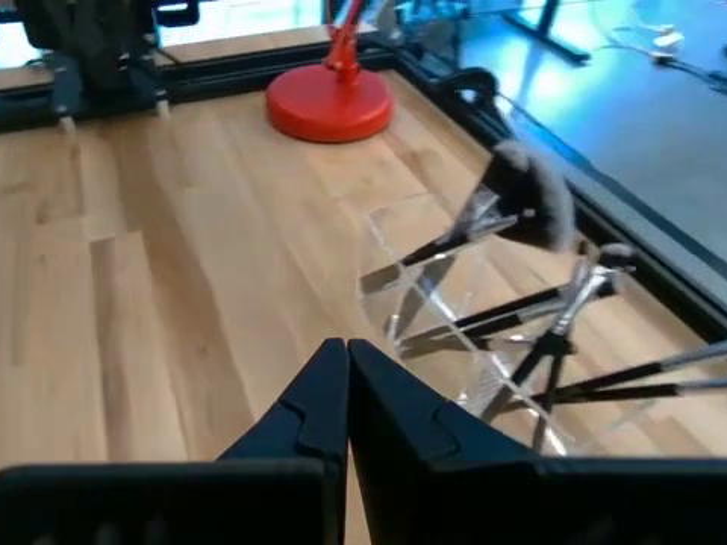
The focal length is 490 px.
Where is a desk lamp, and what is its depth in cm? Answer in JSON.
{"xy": [329, 97], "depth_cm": 54.5}
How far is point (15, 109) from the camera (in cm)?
53.7
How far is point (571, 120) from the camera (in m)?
2.17
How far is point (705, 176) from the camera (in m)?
1.87
